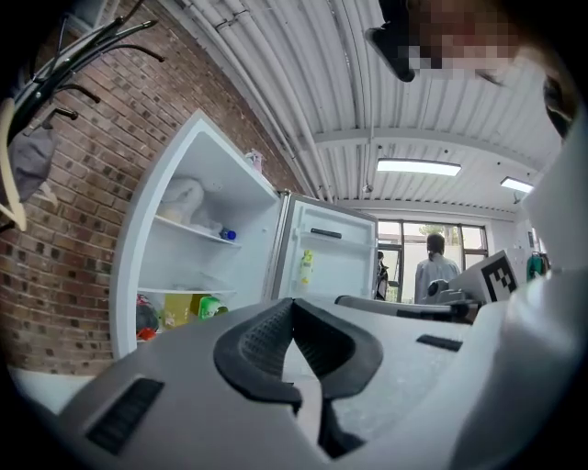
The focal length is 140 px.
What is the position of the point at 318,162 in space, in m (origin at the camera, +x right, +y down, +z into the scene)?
(0.331, -0.963, 1.773)

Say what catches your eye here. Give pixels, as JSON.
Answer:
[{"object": "white shelf", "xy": [186, 229]}]

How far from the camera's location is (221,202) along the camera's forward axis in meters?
0.69

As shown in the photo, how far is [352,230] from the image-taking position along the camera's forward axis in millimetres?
637

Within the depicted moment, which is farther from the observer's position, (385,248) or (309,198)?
(385,248)

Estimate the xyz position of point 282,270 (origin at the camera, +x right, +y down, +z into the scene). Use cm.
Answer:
(-4.6, 14.6, 53.1)

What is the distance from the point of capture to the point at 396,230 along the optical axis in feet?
10.02

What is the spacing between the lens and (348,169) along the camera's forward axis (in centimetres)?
228.8

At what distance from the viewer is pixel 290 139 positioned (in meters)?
1.46

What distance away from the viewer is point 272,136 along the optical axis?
1.47 meters

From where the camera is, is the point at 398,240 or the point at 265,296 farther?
the point at 398,240

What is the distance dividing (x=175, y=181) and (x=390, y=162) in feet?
6.80

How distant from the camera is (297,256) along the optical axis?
53.4 centimetres

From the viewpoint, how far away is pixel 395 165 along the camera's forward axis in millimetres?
1454

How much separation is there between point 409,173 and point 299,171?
2021 mm

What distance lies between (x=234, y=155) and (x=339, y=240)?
1.634 feet

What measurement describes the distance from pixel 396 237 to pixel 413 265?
82.2 centimetres
